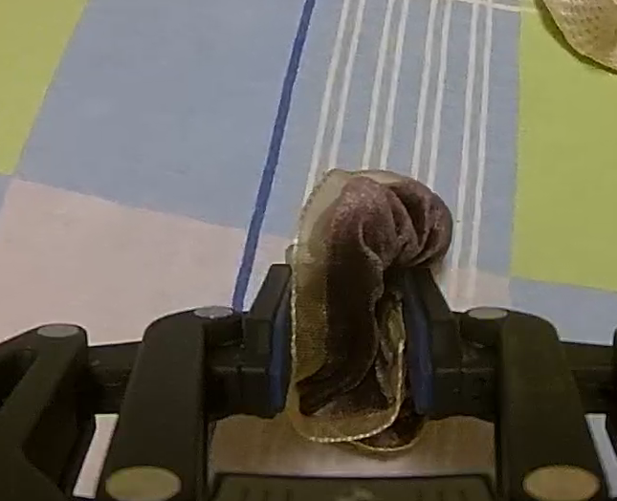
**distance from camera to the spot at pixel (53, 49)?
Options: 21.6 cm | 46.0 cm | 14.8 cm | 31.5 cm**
21.6 cm

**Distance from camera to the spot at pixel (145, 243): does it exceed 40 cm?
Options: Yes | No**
No

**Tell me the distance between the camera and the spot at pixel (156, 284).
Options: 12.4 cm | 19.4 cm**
19.4 cm

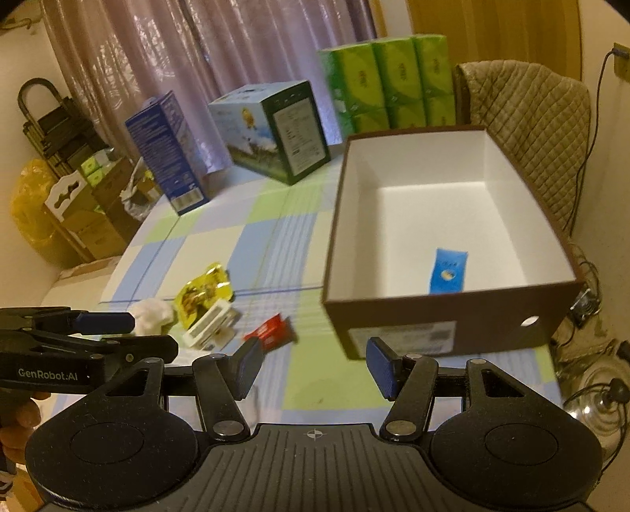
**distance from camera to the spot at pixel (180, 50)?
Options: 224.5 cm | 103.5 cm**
103.5 cm

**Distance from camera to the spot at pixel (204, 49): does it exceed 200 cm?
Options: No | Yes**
No

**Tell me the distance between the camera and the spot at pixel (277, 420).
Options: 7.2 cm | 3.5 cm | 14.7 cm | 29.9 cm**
29.9 cm

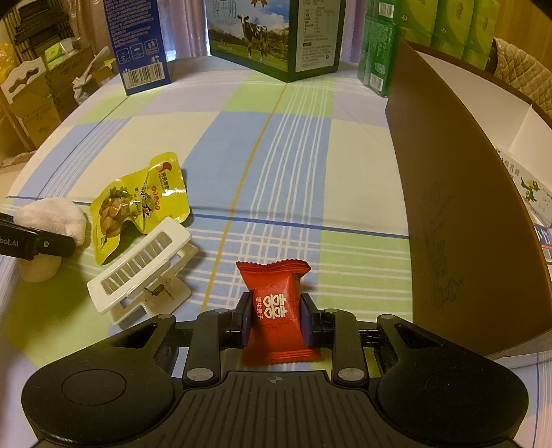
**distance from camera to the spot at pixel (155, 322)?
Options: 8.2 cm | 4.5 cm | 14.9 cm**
8.2 cm

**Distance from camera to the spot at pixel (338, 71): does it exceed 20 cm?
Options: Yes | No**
Yes

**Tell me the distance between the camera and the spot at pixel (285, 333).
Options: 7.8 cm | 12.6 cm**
12.6 cm

